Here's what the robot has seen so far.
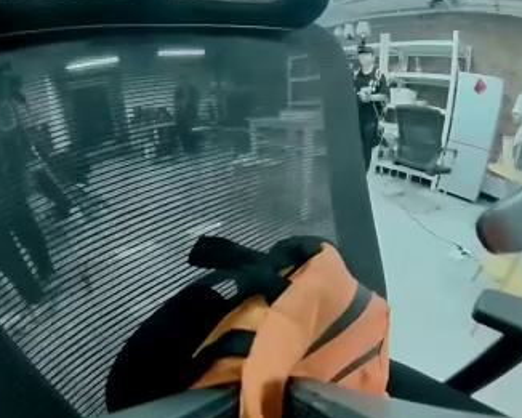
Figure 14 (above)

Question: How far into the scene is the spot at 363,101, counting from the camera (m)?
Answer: I'd say 2.82 metres.

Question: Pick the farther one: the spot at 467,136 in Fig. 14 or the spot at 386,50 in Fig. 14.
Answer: the spot at 386,50 in Fig. 14

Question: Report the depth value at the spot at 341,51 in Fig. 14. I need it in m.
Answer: About 0.33 metres from the camera.

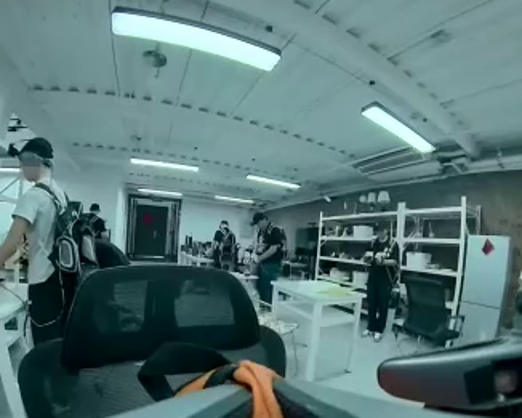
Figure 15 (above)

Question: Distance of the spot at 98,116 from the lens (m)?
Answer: It's 3.35 metres away.

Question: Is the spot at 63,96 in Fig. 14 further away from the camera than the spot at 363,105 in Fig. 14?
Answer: No

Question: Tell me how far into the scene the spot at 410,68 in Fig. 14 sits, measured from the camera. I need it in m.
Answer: Approximately 3.16 metres.

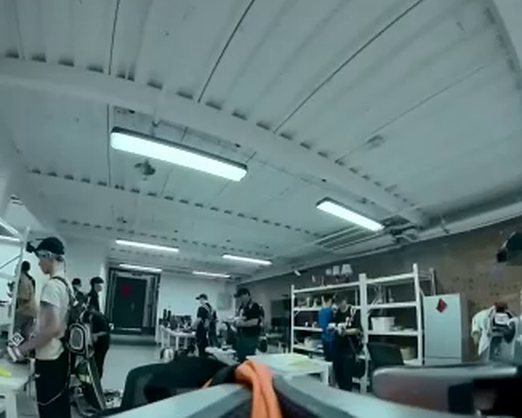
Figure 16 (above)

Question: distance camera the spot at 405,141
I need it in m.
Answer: The depth is 2.32 metres.

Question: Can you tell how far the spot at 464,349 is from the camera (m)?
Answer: Roughly 2.36 metres.

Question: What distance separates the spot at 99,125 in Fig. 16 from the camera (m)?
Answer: Looks like 2.24 metres.

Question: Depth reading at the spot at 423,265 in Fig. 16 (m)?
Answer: The camera is 3.70 metres from the spot at 423,265 in Fig. 16.

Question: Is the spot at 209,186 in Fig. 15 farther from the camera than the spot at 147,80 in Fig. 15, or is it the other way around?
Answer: The spot at 209,186 in Fig. 15 is farther.

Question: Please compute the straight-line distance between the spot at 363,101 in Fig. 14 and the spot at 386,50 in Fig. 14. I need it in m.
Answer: They're about 1.11 metres apart.

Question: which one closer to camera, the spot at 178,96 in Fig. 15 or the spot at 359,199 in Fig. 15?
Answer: The spot at 178,96 in Fig. 15 is nearer the lens.

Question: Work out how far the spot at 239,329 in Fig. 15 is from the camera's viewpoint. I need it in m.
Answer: The depth is 0.43 metres.

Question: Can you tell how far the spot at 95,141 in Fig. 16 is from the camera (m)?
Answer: 2.46 metres from the camera.

